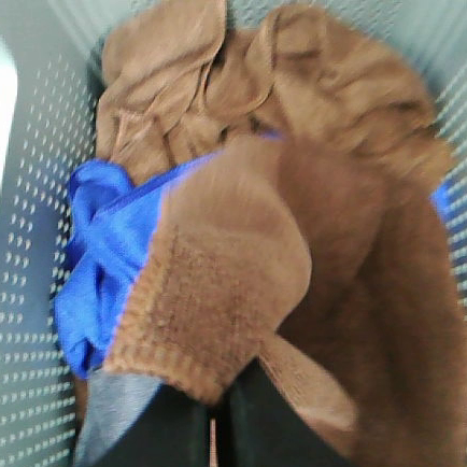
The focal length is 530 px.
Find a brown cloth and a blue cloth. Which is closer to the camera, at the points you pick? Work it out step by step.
Brown cloth: pixel (189, 85), depth ≈ 35.9 cm
Blue cloth: pixel (116, 214), depth ≈ 32.2 cm
Depths: 32.2 < 35.9
Closer to the camera: blue cloth
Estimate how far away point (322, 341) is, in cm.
30.0
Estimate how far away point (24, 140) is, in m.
0.287
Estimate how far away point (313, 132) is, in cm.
34.2
